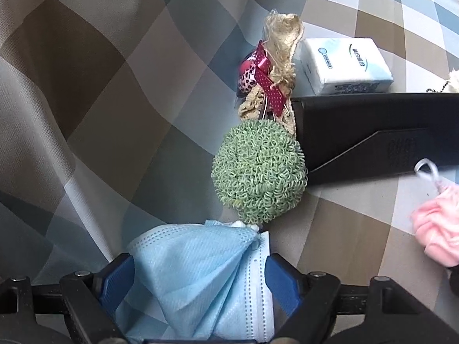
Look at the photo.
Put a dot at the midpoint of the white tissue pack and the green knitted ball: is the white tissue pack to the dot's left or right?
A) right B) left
A
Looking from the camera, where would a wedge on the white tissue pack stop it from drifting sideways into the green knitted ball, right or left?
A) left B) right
A
